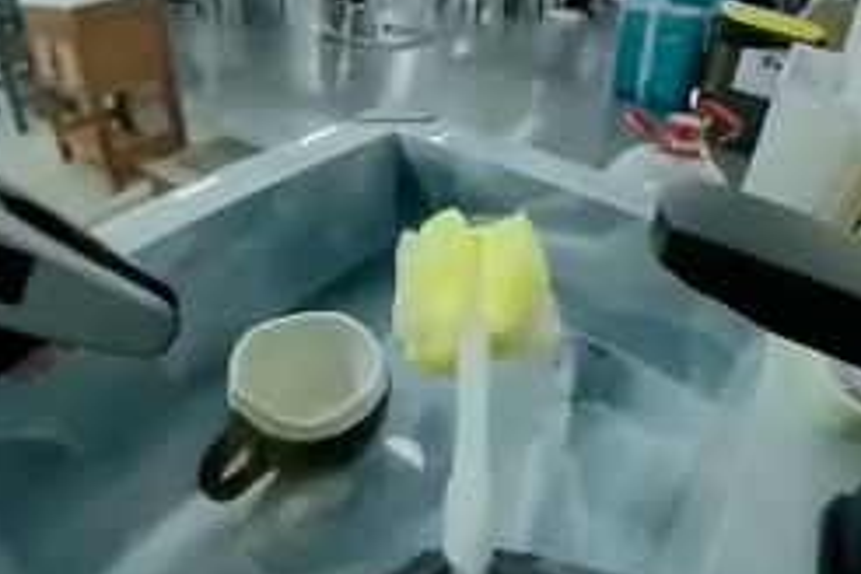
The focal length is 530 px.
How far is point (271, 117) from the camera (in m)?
2.17
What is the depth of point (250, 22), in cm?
343.1
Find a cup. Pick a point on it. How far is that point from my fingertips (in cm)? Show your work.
Where the fingertips would meet: pixel (441, 538), depth: about 10.7 cm
Cup: pixel (309, 379), depth: about 32.5 cm
Ahead = object depth - fingertip depth = 32.5 - 10.7 = 21.8 cm
Right of the fingertips: about -9.7 cm
Down from the fingertips: about 0.4 cm
Distance = sqrt(ahead^2 + right^2 + down^2) = sqrt(21.8^2 + (-9.7)^2 + 0.4^2) = 23.9 cm
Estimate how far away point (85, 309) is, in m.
0.17
